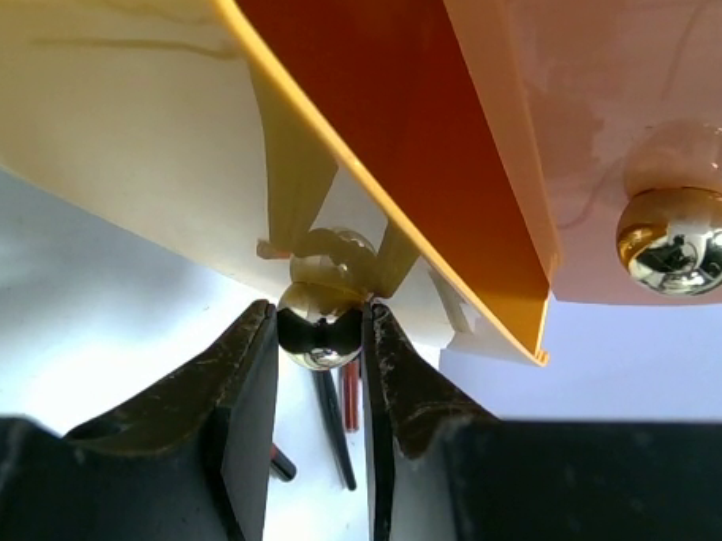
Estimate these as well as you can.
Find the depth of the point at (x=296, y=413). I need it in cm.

42.8

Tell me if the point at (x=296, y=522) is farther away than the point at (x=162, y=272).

yep

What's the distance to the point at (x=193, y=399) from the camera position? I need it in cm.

8.7

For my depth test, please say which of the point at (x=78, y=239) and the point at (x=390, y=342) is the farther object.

point at (x=78, y=239)

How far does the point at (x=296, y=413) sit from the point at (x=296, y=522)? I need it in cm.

8.8

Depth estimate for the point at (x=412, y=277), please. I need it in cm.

14.2

